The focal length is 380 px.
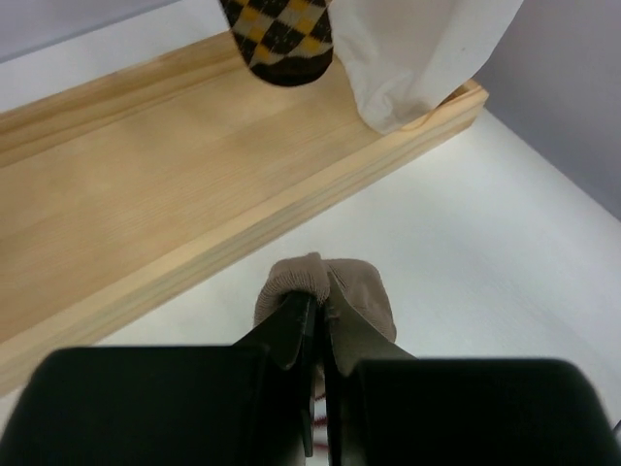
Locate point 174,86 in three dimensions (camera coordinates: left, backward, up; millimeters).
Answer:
(164, -436, 170)

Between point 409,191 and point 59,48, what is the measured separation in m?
0.475

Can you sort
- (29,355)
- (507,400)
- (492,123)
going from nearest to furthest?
1. (507,400)
2. (29,355)
3. (492,123)

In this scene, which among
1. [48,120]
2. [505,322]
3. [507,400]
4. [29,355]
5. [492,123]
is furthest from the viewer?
[492,123]

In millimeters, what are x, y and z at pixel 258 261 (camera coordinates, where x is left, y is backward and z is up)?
(55, -364, -27)

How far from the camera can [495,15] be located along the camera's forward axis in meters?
0.286

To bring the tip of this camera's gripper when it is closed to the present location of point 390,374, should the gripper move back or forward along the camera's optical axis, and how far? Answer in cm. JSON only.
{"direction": "back", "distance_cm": 11.6}

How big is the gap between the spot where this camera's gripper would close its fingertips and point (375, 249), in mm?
235

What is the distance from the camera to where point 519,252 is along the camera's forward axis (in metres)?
0.386

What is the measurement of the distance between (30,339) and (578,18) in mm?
574

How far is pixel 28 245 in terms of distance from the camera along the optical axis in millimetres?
352

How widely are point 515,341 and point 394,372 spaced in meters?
0.367

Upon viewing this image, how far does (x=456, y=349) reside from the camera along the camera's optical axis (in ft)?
1.106

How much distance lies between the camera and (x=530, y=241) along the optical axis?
0.393 m

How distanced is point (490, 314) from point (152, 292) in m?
0.303

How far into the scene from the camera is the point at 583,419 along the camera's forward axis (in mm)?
30

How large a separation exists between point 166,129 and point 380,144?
0.782 feet

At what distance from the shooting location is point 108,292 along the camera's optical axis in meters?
0.291

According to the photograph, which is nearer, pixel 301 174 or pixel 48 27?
pixel 301 174

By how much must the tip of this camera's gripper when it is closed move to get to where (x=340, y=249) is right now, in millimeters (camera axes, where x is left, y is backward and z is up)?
(-23, -226, 4)

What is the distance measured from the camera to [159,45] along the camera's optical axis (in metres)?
0.493

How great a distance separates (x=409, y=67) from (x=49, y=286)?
1.305ft

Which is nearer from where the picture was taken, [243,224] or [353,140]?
[243,224]

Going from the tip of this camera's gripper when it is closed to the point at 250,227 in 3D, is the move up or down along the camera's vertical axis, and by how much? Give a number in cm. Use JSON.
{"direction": "up", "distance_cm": 2.4}

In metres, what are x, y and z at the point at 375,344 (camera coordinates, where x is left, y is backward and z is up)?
(-0.013, -0.081, -0.024)

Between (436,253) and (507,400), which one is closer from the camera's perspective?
(507,400)

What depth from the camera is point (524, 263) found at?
1.248 feet
